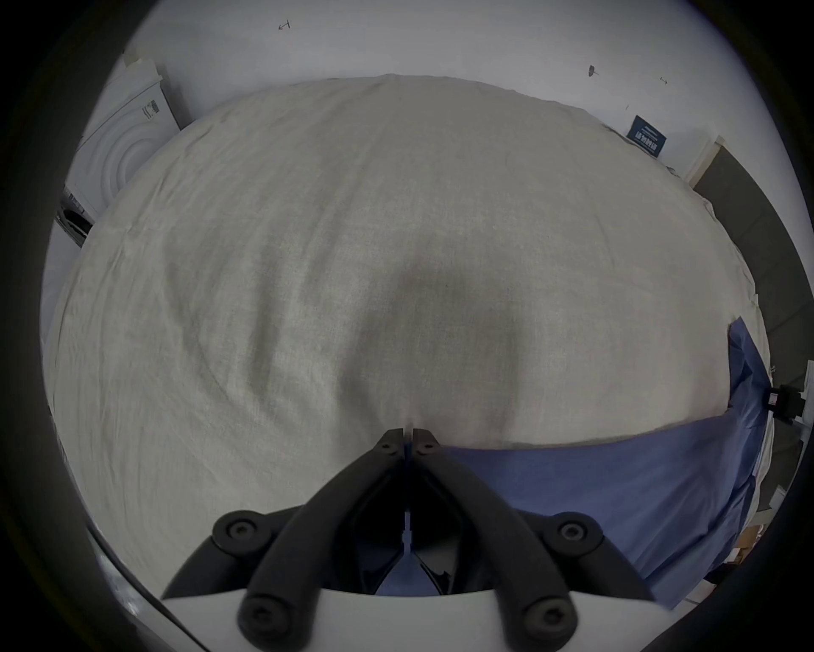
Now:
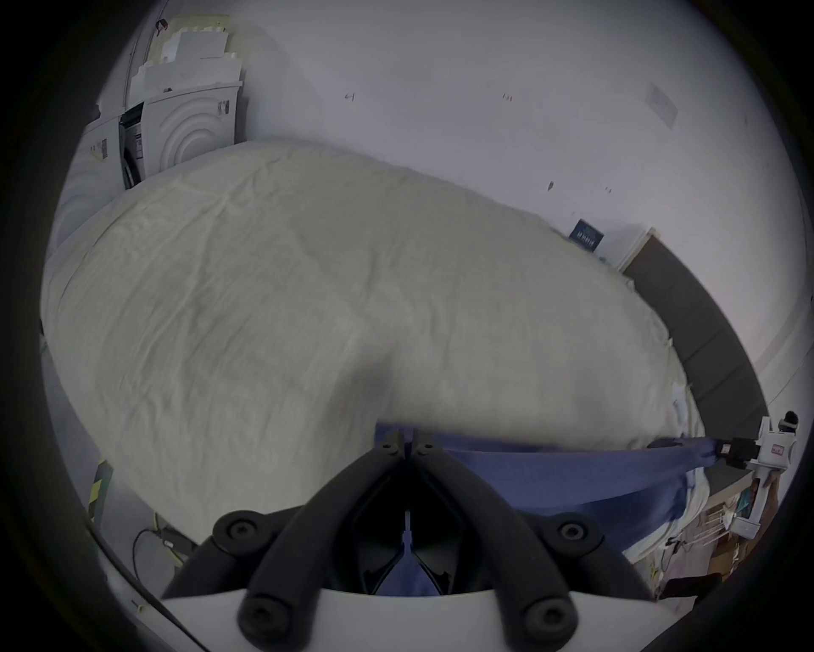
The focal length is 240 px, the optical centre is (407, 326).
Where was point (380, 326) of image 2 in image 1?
[287, 493]
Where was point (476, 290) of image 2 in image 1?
[539, 295]
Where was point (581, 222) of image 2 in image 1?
[639, 119]
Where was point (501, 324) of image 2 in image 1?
[597, 391]
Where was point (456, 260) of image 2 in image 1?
[481, 209]
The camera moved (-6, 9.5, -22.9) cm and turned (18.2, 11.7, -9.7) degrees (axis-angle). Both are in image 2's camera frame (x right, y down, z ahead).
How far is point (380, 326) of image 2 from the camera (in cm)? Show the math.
In image 1: (287, 493)
Lens distortion: too large to triangulate
Depth by eye ≈ 27.8 cm
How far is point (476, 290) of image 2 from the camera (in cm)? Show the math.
In image 1: (539, 295)
Lens distortion: too large to triangulate
Depth by eye ≈ 37.5 cm
